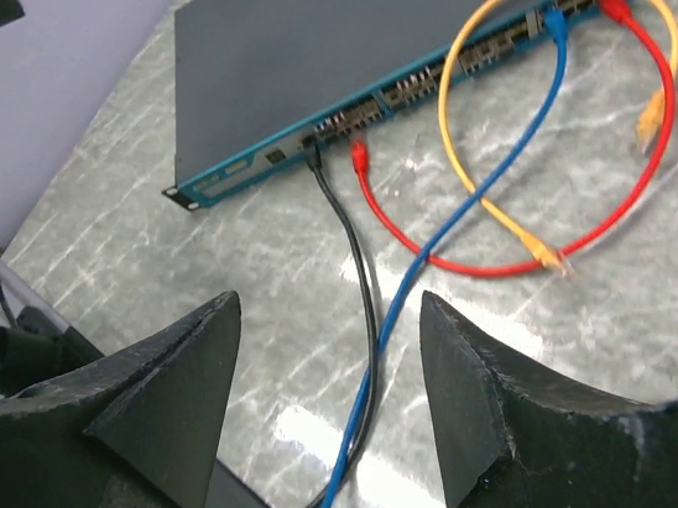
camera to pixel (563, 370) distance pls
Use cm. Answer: 29.7 cm.
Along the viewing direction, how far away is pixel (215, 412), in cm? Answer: 12.2 cm.
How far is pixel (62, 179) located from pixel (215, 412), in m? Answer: 0.665 m.
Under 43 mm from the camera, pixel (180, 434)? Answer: No.
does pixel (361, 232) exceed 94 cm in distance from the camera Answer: No.
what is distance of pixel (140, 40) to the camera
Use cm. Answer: 75.5 cm.
